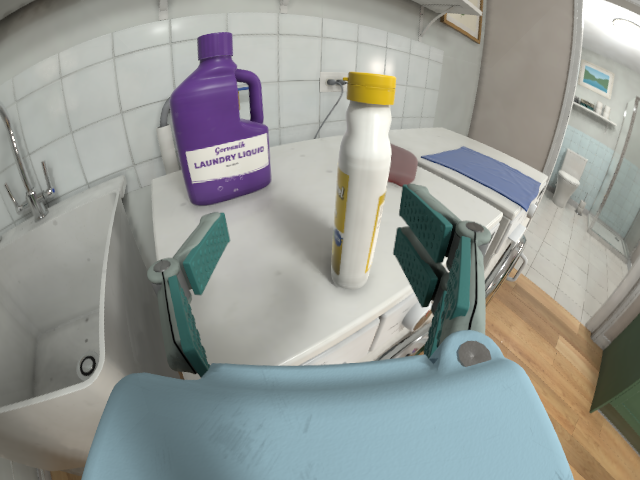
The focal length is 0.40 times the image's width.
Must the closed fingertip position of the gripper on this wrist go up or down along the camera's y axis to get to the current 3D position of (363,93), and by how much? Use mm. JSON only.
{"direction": "up", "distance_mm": 107}

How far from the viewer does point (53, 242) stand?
1.266 ft

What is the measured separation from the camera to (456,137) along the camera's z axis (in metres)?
0.924

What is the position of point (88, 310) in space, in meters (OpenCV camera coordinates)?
(-0.696, 0.212, 0.515)

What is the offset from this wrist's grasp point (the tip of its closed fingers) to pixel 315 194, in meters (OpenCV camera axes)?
(-0.004, -0.077, 0.317)

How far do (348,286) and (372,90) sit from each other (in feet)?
0.635

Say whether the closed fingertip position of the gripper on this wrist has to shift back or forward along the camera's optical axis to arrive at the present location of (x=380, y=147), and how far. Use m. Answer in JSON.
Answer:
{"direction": "forward", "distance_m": 0.052}

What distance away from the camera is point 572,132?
2.158 metres

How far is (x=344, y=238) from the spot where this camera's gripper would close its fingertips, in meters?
0.106

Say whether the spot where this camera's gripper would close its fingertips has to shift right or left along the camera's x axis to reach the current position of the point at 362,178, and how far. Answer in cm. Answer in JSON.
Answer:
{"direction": "right", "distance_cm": 3.7}

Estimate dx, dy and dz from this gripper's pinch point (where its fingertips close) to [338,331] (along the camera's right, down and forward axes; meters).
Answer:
(0.022, 0.094, 0.106)

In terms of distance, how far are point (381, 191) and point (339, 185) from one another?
0.036m

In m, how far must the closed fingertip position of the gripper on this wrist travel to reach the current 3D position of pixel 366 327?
0.180

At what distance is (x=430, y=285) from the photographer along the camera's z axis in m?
0.103

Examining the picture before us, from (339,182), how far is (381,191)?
3.6 centimetres

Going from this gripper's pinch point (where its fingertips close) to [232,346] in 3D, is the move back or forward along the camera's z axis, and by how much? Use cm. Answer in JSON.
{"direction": "forward", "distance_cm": 8.6}

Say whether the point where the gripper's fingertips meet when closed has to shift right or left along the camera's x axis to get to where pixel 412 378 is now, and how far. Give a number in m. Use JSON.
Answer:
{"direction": "right", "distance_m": 0.020}

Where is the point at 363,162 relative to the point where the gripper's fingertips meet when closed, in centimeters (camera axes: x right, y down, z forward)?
(3.7, -5.4, 5.4)

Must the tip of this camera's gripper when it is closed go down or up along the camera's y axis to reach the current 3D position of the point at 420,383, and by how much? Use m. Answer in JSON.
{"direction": "down", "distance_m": 0.028}

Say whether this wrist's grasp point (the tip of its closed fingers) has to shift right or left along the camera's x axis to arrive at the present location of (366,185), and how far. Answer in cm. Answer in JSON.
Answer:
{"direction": "right", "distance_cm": 4.0}
